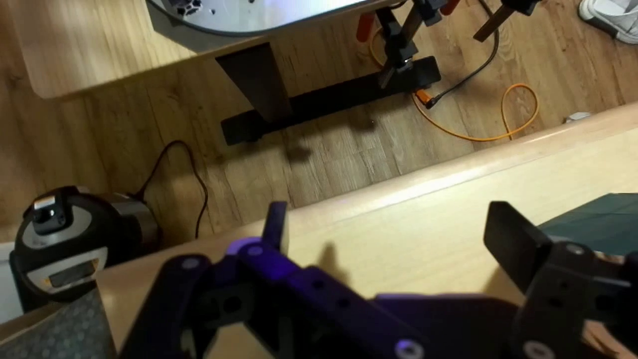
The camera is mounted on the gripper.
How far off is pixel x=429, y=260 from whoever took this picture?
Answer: 0.376 m
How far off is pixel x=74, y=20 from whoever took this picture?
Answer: 0.361 m
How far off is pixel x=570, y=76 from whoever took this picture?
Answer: 1.175 m
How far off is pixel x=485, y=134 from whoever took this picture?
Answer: 1.165 m
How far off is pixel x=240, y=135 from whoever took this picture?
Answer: 1.084 m
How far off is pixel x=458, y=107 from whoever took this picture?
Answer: 1.169 m
